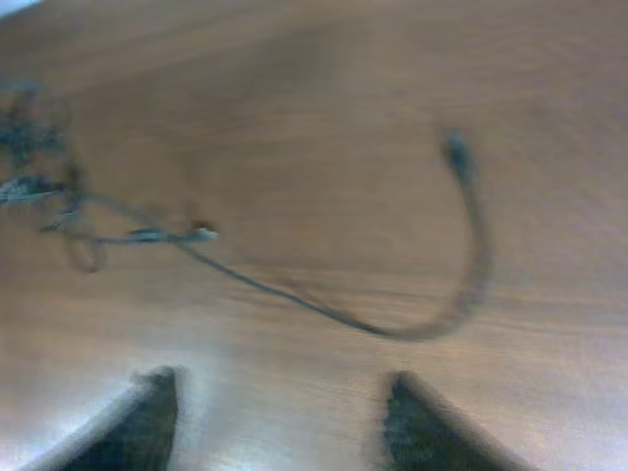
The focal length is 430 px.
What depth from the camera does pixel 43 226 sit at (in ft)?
1.838

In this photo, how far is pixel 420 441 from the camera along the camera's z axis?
0.214 ft

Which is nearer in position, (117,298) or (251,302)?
(251,302)

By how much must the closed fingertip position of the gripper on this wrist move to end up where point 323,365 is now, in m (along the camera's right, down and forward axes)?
(0.014, 0.083, 0.289)

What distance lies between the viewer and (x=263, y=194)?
41.9 cm

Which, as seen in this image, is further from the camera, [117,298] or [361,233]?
[117,298]

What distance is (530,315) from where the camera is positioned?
32.0cm

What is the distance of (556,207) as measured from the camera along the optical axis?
0.316 metres

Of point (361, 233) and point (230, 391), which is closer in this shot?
point (361, 233)

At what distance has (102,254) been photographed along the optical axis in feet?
1.671

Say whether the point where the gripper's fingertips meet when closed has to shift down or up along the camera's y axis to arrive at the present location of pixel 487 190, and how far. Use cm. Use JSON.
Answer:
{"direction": "up", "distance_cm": 6.9}

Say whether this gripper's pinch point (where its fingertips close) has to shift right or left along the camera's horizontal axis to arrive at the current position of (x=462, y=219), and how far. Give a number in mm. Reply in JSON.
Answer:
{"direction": "right", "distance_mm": 123}

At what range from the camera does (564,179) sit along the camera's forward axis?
1.036 feet

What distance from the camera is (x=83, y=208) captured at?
1.736 ft

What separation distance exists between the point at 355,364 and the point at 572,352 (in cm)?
16.2

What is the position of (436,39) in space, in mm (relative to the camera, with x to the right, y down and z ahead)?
(101, -163, 359)

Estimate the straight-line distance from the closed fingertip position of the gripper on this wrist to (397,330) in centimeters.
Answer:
27.8

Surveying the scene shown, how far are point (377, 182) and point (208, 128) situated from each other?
0.652 ft

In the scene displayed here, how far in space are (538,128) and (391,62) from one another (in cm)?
13.2

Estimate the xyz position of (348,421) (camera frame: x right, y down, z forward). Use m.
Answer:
(0.030, 0.162, 0.371)

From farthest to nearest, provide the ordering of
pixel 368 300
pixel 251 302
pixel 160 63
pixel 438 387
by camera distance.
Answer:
pixel 160 63 → pixel 251 302 → pixel 368 300 → pixel 438 387

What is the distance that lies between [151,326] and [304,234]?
0.709 feet

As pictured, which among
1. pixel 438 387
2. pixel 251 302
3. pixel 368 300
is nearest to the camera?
pixel 438 387

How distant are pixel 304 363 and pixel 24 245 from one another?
1.494ft

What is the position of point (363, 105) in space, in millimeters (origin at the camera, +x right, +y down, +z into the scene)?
(43, -116, 382)

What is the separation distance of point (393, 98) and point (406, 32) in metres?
0.058

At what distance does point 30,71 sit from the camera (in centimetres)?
59.4
